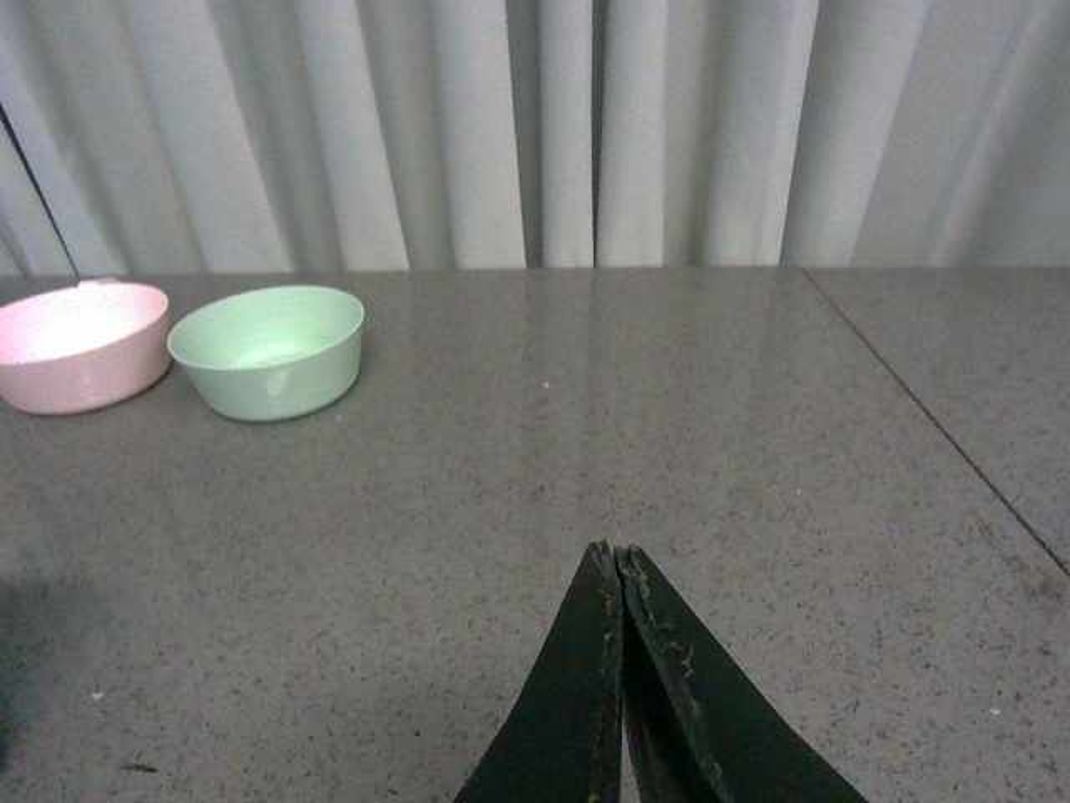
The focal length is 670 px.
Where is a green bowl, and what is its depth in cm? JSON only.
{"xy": [288, 368], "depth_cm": 38.1}
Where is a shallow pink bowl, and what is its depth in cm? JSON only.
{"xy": [50, 368], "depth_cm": 39.1}
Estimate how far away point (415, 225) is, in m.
0.64
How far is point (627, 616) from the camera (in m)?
0.08
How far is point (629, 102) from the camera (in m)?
0.55
